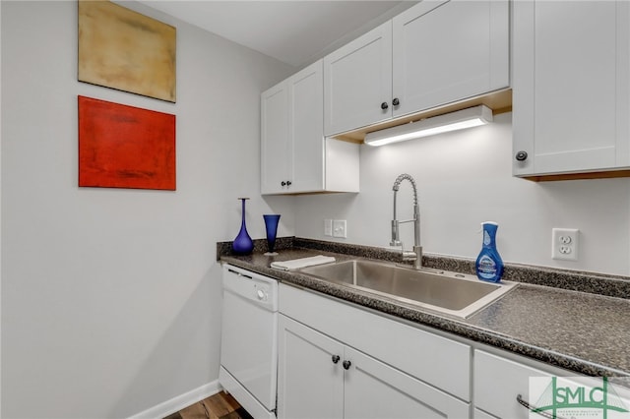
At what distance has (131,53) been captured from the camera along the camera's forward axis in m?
1.64

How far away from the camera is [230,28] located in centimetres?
193

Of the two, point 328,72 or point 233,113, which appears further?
point 233,113

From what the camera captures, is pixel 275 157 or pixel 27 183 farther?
pixel 275 157

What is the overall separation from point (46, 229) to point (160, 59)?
1.10 m

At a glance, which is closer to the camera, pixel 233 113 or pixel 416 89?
pixel 416 89

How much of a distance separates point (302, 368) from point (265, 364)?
293 mm

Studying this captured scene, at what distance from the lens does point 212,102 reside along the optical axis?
1973 mm

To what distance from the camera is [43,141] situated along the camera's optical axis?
4.59 ft

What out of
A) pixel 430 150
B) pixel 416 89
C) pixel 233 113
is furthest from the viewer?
pixel 233 113

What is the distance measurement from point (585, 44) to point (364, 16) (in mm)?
1257

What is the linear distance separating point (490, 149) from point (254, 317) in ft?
4.82

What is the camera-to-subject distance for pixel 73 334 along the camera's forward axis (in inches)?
58.5

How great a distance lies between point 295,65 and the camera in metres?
2.44

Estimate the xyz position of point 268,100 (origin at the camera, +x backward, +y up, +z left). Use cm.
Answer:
(-214, 79, 34)

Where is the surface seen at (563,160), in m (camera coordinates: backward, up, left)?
(-0.94, 0.16, -0.79)

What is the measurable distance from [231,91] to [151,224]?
1.04 metres

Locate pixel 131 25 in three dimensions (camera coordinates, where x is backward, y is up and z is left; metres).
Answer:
(-1.64, 1.02, 1.02)

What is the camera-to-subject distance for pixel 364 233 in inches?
75.5

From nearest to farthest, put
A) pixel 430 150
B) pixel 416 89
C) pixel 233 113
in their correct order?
1. pixel 416 89
2. pixel 430 150
3. pixel 233 113

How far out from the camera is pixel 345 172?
6.10 ft

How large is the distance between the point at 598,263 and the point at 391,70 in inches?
44.7

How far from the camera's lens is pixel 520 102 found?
1021mm
